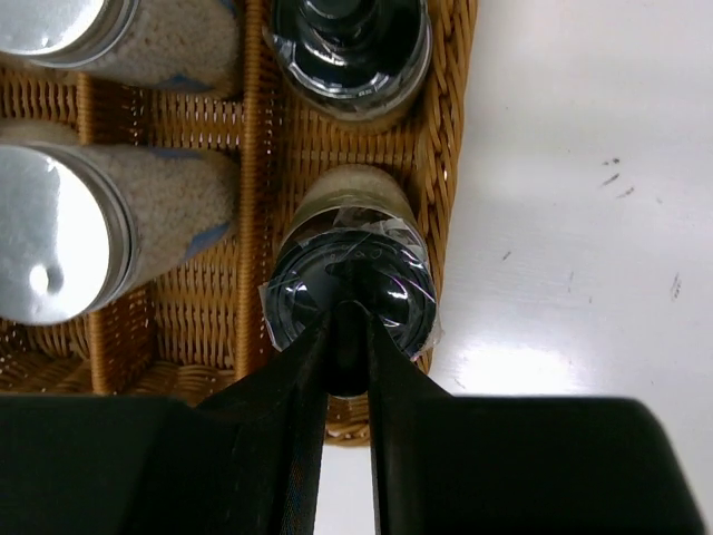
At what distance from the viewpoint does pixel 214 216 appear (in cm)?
21.5

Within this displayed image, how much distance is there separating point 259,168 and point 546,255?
19.1 cm

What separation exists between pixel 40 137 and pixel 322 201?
176 mm

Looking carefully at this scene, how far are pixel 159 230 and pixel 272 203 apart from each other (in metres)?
0.107

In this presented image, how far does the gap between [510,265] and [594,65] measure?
0.131 metres

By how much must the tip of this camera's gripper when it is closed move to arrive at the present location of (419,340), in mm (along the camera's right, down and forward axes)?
(25, 8, 9)

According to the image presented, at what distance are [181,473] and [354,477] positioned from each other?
1.085 ft

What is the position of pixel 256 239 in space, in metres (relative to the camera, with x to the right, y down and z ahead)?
(-0.060, -0.014, 0.238)

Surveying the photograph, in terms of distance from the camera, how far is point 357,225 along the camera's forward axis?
0.509ft

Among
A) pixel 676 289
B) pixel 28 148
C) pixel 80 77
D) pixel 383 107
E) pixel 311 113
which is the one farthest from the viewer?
pixel 676 289

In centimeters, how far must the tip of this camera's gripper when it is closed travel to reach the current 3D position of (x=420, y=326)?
2.6

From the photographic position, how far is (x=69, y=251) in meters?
0.134

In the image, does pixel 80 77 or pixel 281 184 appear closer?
pixel 80 77

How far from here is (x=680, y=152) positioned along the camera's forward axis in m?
0.271

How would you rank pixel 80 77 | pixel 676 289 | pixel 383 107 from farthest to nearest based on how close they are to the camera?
pixel 676 289
pixel 80 77
pixel 383 107

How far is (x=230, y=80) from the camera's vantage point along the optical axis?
230 millimetres

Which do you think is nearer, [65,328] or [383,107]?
[383,107]

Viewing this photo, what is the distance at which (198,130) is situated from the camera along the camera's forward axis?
0.884 feet

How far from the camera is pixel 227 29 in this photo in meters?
0.201

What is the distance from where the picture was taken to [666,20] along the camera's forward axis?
25.4 cm

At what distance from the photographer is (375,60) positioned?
0.500 ft

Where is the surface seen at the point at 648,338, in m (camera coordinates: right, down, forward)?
(0.197, 0.051, 0.301)

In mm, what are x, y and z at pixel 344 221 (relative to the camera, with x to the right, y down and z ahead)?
(-8, -16, 159)

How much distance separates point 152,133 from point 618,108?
28.8cm

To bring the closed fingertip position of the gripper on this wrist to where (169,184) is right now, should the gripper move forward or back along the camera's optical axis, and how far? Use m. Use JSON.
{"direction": "forward", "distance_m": 0.027}

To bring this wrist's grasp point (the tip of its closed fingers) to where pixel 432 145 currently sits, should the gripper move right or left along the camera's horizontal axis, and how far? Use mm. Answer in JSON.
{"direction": "right", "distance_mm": 39}

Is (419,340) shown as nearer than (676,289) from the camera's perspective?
Yes
